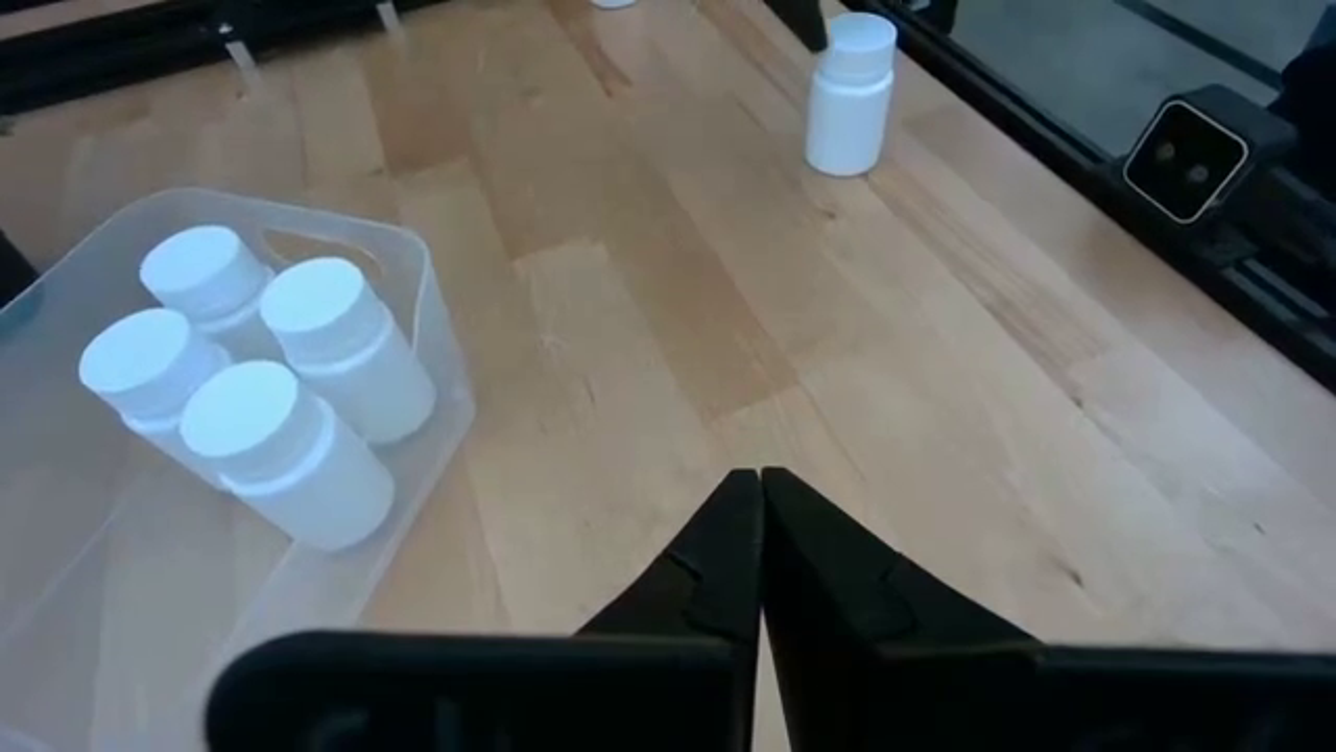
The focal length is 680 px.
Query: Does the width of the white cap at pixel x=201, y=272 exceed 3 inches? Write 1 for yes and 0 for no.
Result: 0
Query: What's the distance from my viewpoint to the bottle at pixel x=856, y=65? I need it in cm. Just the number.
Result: 32
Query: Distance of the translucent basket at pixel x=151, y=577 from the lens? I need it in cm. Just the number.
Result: 25
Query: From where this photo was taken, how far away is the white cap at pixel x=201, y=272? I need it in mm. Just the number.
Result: 245
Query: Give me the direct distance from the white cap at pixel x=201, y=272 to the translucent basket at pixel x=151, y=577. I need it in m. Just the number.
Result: 0.12
